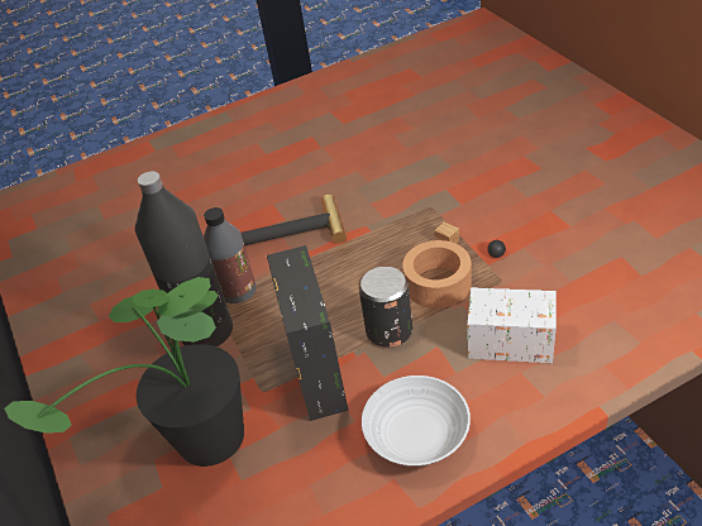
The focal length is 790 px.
Q: Could you check which is nearer to the camera, the spot at 230,434 or the spot at 458,269?
A: spot at 230,434
Q: Can you tell how far the bottle at 229,257 is from the camera (cm)? A rough figure will do. Digits only.
A: 125
Q: Q: distance between the bowl at 415,420 and the bottle at 229,257 (cm)? A rough figure will do. Digits only.
A: 40
